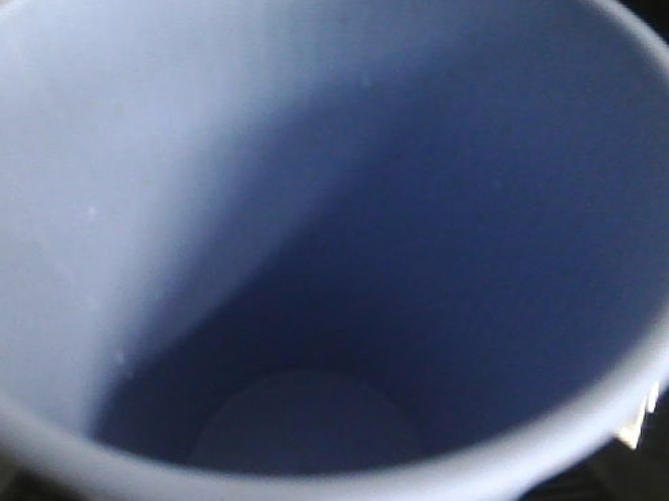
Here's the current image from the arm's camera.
Question: depth of point (406, 137)
Tell me briefly.
Answer: It's roughly 4.4 inches from the lens.

Question: What's the camera depth reading for point (71, 339)? Tell me briefly.
Answer: Estimated at 3.8 inches.

Question: Verify: point (322, 252) has smaller depth from the camera than point (509, 168).
Answer: No

Question: When you look at this photo, can you tell me which of the two, point (117, 327) or point (564, 287), is positioned farther away from the camera that took it? Tell me briefly.
Answer: Point (117, 327) is further.

Question: What's the depth to point (104, 197)? Tell me briefly.
Answer: Point (104, 197) sits about 4.1 inches away.

Question: What distance is there between point (406, 137) and point (564, 287)? Tell me briefly.
Answer: 1.5 inches

